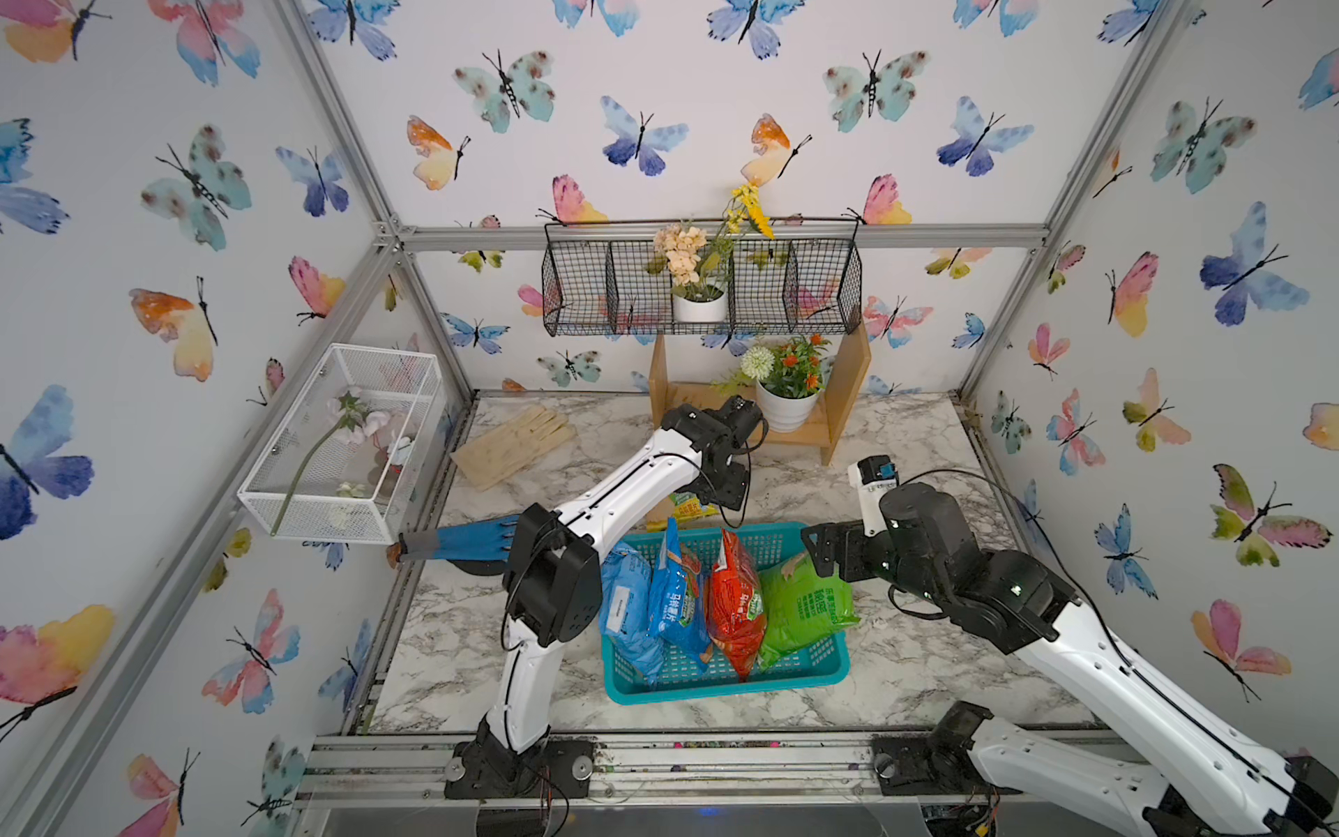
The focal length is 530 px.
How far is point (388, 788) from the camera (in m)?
0.751
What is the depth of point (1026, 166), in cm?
86.8
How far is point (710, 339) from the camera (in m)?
1.152
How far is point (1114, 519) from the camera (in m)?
0.826
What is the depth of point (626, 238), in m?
0.942
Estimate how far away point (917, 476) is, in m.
0.618
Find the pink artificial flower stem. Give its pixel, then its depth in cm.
(355, 420), 76.1 cm
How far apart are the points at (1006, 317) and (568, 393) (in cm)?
97.0
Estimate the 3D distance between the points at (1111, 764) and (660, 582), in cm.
52.0
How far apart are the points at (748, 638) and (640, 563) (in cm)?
19.3
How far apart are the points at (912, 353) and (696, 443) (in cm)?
73.9
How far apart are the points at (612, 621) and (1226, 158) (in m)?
0.971
